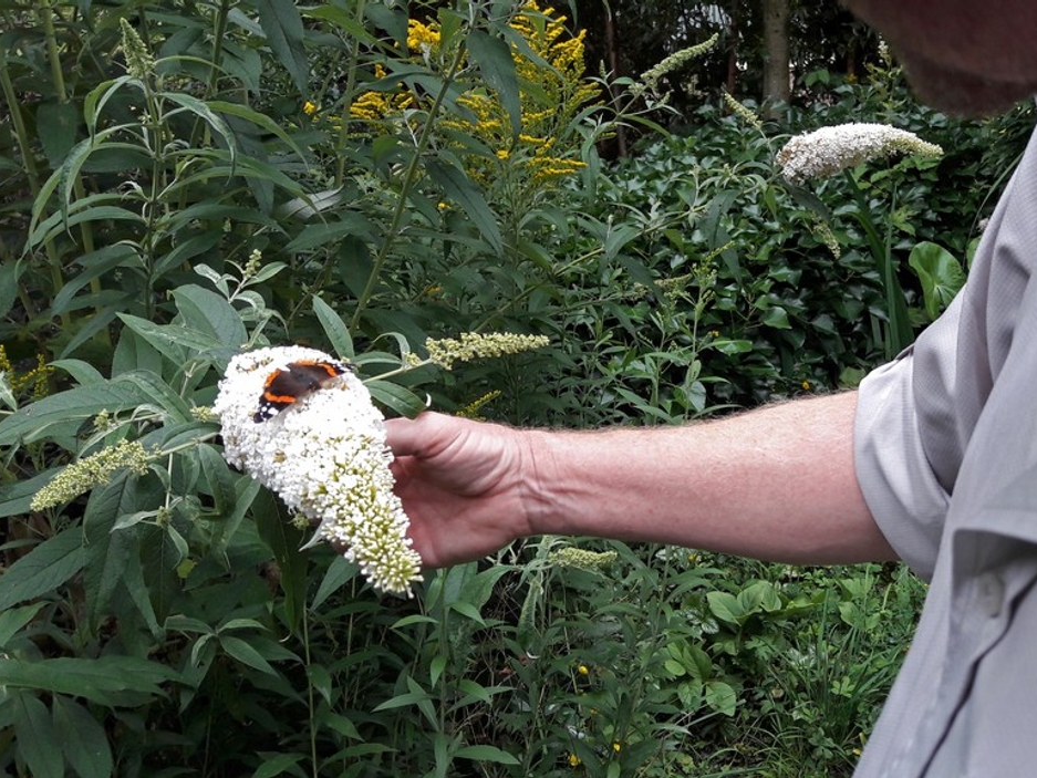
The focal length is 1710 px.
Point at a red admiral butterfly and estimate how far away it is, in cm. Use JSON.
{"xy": [294, 384], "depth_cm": 112.7}
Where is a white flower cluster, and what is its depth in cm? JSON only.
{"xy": [321, 463], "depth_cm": 109.4}
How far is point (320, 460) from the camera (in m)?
1.094
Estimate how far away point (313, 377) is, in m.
1.135
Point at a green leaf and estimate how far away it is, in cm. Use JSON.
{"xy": [80, 219], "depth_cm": 127.7}
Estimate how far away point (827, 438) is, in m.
1.350
